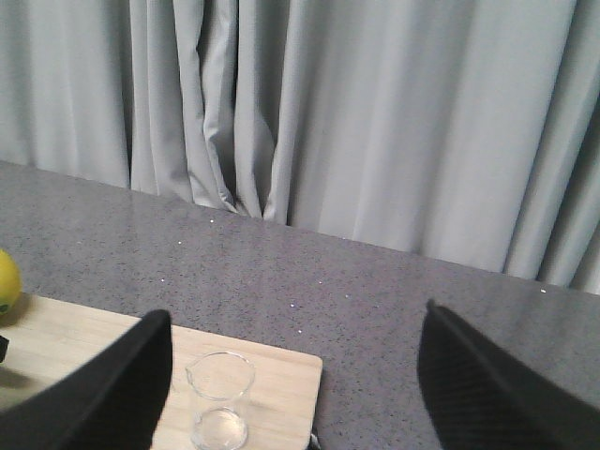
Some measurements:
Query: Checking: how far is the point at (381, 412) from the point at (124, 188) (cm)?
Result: 58.6 centimeters
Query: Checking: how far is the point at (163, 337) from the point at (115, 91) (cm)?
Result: 73.8 centimeters
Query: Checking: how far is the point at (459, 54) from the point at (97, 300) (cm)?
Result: 55.1 centimeters
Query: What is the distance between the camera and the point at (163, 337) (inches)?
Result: 4.2 inches
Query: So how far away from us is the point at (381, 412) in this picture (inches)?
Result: 16.7 inches
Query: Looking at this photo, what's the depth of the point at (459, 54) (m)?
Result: 0.624 meters
